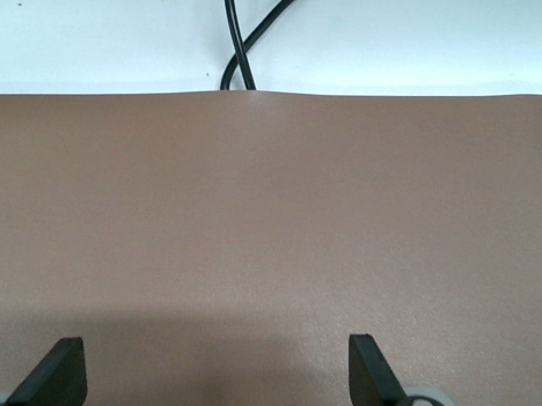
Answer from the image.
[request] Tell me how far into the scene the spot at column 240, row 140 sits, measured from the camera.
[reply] Around 0.282 meters
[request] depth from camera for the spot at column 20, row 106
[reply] Around 0.283 meters
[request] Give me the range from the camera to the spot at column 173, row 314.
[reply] Around 0.247 meters
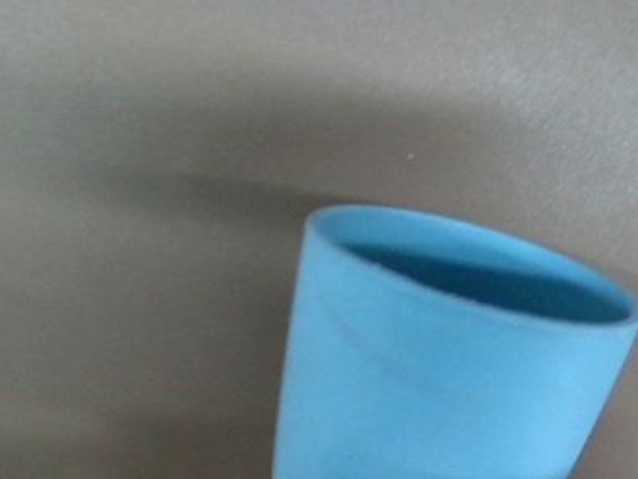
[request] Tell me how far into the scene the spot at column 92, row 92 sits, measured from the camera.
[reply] Around 0.193 meters
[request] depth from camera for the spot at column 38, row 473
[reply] Around 0.213 meters
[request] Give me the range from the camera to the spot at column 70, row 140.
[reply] Around 0.196 meters
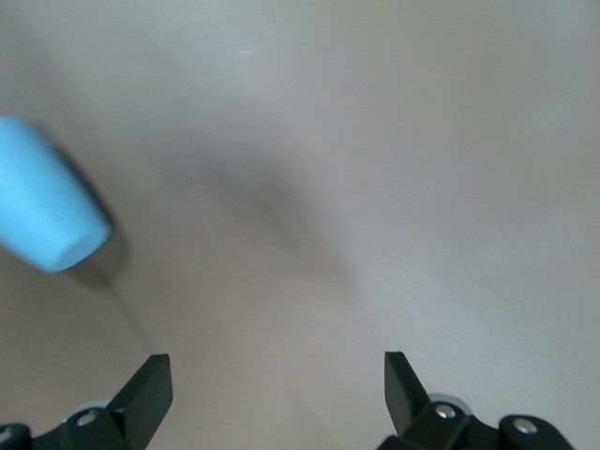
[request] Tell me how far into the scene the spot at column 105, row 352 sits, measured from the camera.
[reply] Around 0.312 meters
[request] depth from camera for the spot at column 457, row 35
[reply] Around 0.295 meters
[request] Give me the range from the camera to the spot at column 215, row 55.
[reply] Around 0.307 meters
